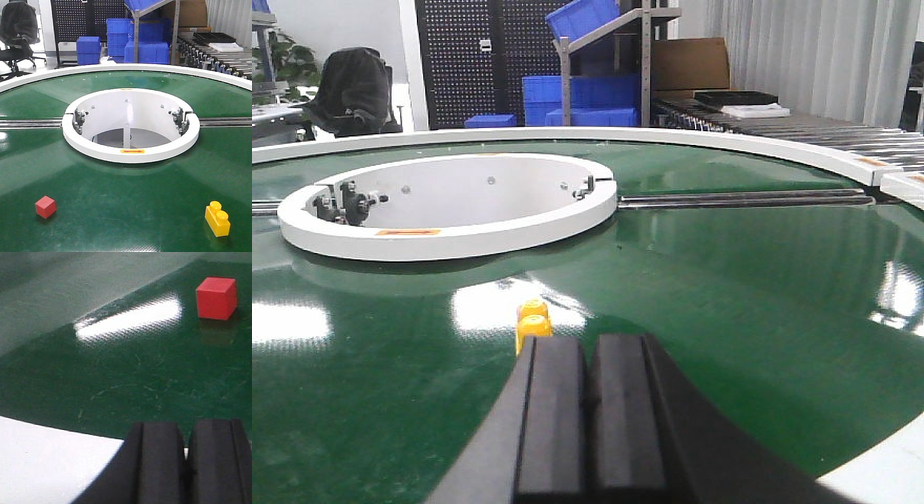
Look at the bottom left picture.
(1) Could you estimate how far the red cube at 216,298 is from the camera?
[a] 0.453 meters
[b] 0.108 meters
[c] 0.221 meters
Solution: [a] 0.453 meters
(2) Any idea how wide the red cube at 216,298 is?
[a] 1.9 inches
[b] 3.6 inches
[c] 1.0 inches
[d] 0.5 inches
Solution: [a] 1.9 inches
